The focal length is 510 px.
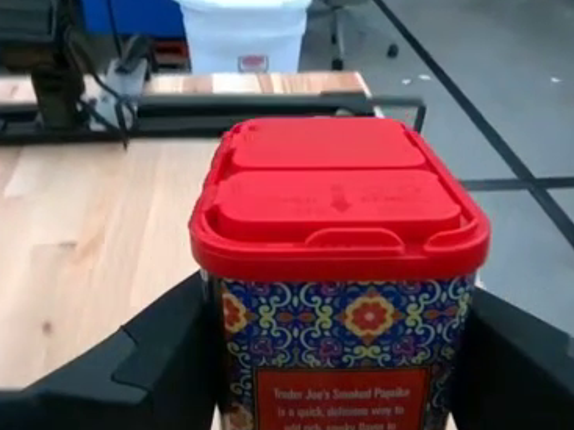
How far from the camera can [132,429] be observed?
54mm

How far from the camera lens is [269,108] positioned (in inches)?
25.67

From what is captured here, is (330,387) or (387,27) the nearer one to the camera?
(330,387)

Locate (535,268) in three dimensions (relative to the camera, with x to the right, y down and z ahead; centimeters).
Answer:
(76.3, 16.3, 155.6)

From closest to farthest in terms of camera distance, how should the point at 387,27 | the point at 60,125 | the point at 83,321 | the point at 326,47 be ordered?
the point at 83,321
the point at 60,125
the point at 326,47
the point at 387,27

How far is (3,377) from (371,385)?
0.37 metres

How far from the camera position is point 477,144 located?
6.855 feet

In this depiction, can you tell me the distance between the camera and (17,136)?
23.08 inches

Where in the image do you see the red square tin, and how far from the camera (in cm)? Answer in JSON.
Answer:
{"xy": [338, 279], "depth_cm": 7.4}

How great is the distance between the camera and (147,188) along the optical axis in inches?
21.26

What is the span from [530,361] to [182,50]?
2067 millimetres

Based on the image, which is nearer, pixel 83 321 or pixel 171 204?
pixel 83 321

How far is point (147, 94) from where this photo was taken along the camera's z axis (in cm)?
69.4

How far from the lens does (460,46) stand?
2.90m

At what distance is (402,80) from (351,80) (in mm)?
1875

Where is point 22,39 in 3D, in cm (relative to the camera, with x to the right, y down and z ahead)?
(-26.7, -17.7, 50.0)

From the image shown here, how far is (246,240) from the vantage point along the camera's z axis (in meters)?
0.08

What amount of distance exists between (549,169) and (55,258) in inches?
77.31
